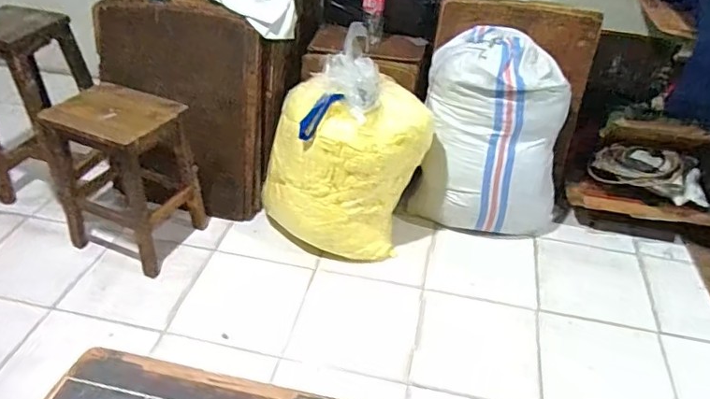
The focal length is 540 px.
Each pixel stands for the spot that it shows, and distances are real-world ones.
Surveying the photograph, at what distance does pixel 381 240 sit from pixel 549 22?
3.526 feet

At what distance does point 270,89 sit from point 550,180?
1.156 meters

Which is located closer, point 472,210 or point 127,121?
point 127,121

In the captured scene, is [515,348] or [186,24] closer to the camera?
[515,348]

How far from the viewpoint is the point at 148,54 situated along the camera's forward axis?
2.074 meters

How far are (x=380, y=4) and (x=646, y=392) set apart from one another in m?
1.662

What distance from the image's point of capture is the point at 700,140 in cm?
209.4

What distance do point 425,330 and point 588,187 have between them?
0.988m

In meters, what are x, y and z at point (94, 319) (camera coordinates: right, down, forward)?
(-0.853, 0.393, 1.768)

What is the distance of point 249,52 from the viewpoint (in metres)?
1.975

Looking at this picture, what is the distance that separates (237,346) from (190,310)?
218 millimetres

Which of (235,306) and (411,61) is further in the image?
(411,61)

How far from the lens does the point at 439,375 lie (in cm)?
165.4

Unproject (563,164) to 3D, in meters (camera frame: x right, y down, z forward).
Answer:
(0.875, -0.145, 2.251)

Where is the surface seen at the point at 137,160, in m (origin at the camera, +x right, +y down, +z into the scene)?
(-0.700, -0.126, 1.730)

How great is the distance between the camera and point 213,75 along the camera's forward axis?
203.4 cm

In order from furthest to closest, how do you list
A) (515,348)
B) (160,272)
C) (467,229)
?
1. (467,229)
2. (160,272)
3. (515,348)

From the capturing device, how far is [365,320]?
1819 mm

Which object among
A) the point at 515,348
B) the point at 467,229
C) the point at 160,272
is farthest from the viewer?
the point at 467,229

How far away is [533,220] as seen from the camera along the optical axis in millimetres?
2151

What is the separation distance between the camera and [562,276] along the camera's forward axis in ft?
6.697

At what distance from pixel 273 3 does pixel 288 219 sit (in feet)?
2.638

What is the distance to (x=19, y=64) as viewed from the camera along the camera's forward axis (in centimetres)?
190.4
